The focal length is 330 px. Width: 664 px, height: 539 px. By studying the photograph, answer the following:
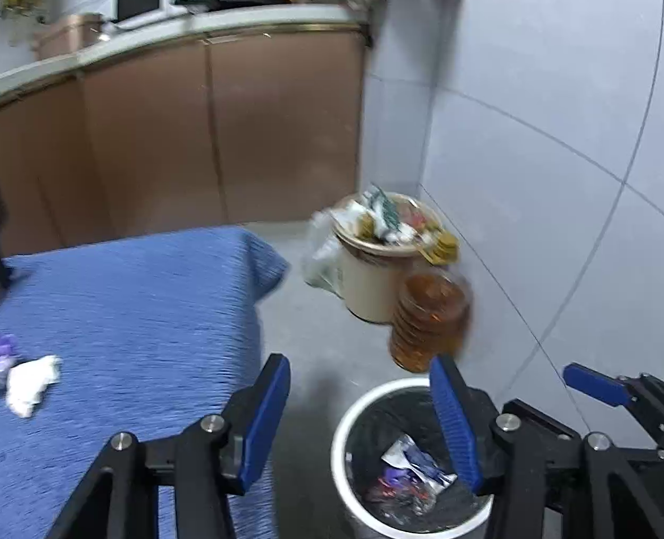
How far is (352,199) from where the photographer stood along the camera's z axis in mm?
842

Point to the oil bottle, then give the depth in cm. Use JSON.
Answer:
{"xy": [429, 321], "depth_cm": 64.7}

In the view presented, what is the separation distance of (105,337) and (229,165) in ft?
2.66

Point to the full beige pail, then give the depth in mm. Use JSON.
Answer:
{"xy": [376, 279], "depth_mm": 760}

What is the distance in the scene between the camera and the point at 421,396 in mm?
456

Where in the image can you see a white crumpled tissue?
(29,384)

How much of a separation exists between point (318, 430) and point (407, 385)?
30.4 cm

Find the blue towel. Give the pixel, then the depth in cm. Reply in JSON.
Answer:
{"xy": [154, 310], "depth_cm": 28.8}

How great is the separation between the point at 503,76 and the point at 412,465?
2.339 feet

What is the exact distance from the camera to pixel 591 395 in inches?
6.56

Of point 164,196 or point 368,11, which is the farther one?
point 164,196

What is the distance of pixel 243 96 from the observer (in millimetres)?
829

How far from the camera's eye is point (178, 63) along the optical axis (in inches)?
28.39

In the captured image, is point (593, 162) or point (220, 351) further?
point (593, 162)

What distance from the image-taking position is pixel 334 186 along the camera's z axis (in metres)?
1.07

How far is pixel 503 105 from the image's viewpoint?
0.47 m

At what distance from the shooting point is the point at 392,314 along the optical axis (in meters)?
0.83

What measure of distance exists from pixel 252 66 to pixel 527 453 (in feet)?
3.25

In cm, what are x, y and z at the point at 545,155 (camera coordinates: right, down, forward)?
(32.1, -17.7, 39.4)

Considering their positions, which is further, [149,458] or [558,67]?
[558,67]

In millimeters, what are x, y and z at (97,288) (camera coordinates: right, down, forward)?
(-282, 21, 314)
